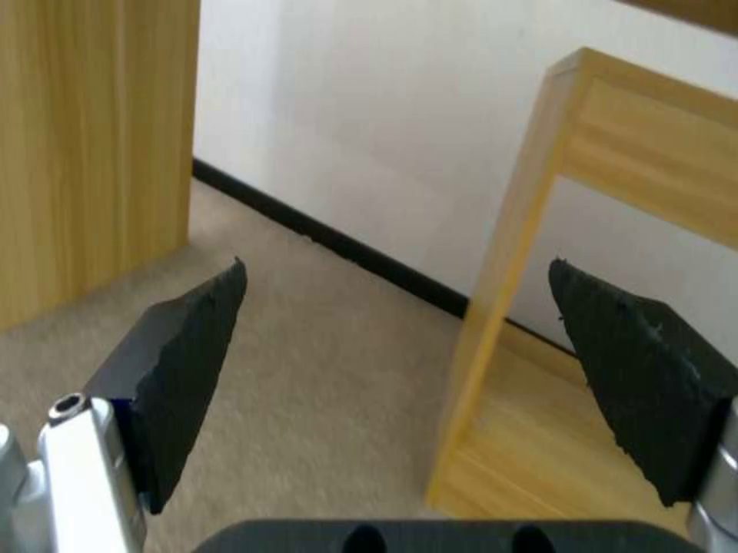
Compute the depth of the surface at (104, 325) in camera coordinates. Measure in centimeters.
62.8 cm
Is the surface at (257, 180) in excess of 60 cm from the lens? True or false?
true
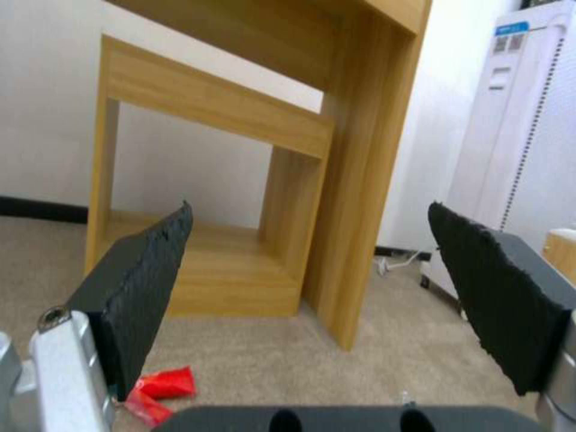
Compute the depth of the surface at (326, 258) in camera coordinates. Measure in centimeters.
94.7 cm
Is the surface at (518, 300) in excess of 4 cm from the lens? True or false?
true
